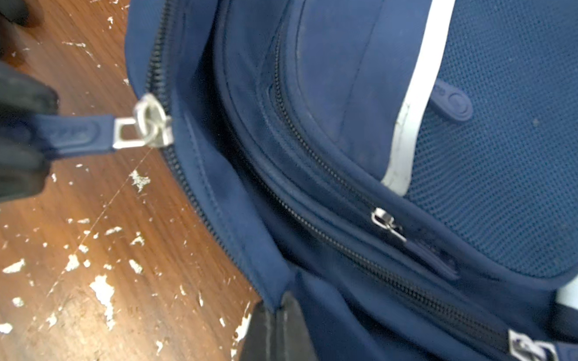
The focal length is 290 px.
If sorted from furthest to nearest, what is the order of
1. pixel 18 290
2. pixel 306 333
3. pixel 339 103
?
pixel 18 290, pixel 339 103, pixel 306 333

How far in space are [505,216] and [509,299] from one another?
38 millimetres

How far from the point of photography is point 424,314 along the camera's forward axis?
0.463ft

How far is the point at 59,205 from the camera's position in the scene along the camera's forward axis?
7.29 inches

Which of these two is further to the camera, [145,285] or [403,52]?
[145,285]

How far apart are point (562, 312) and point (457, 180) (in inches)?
3.10

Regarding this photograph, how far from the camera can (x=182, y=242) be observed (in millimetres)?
199

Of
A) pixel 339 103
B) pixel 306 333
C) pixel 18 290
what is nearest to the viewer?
pixel 306 333

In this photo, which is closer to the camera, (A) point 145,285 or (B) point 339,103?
(B) point 339,103

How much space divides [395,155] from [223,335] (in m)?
0.144

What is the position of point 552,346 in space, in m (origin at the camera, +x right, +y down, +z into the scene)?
(0.109, 0.064, 0.148)

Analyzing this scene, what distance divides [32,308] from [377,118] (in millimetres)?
215

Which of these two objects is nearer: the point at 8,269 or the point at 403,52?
the point at 403,52

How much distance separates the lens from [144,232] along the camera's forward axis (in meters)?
0.194

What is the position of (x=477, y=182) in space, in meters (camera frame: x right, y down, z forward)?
(0.078, 0.000, 0.137)

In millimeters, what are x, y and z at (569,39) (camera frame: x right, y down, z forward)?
(143, -69, 166)

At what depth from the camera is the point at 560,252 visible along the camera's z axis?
0.147 meters

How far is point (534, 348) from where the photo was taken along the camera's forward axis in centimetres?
14.5

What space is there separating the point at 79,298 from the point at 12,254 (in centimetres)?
5.2

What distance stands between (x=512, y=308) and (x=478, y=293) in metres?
0.020

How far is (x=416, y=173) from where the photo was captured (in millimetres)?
127

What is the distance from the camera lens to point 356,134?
118mm

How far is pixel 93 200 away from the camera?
0.192 meters
